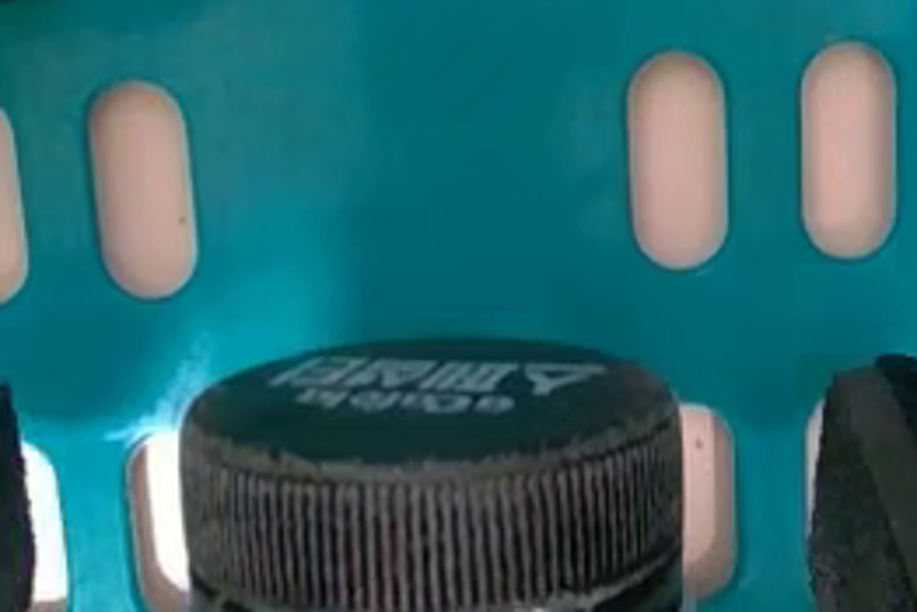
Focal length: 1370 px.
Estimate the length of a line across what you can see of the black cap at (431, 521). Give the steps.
Actual size ≈ 3.7 cm
Edge pixels: (187, 521), (680, 521)
Size in pixels = 680 - 187 = 493 px
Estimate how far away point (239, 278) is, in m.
0.145
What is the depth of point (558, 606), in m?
0.094
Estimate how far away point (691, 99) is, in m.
0.143
